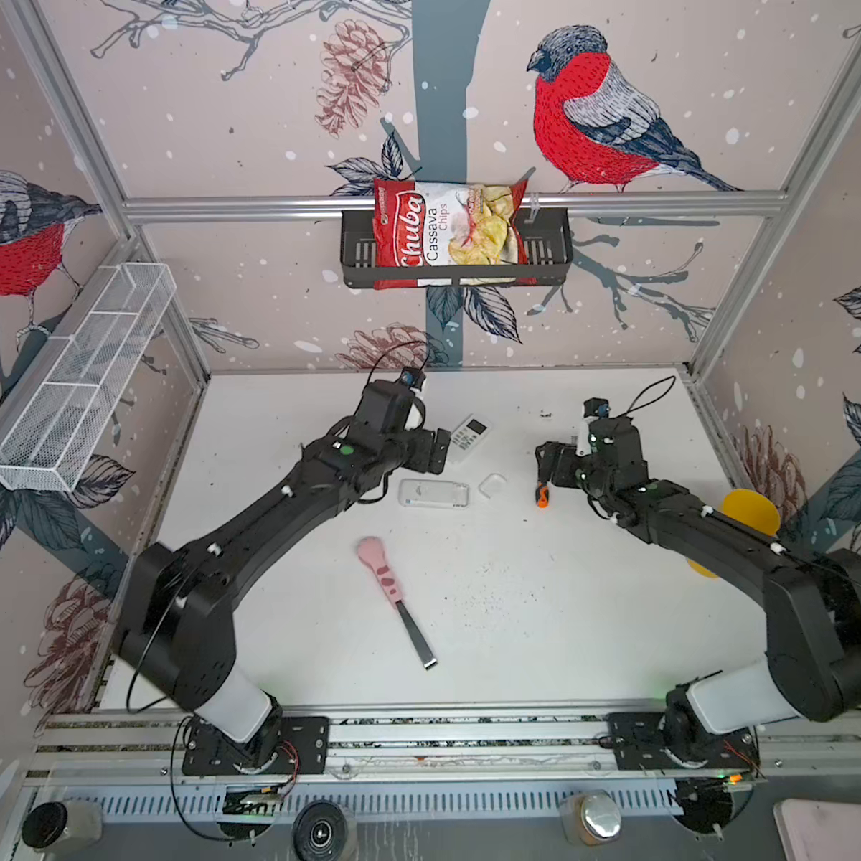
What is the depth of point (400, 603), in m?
0.865
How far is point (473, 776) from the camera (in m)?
0.725
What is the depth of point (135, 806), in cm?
70.5
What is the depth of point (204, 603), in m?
0.426
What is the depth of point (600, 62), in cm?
81.0
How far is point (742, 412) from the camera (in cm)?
112.3
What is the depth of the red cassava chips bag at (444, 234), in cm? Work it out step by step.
True span ≈ 25.0 cm
Edge pixels: (371, 234), (517, 234)
Span in the image = 517 − 371 = 146 px
Focal length ≈ 520 px
Distance from the camera = focal length × true span ÷ span in the image = 520 × 25.0 ÷ 146 = 89.0 cm
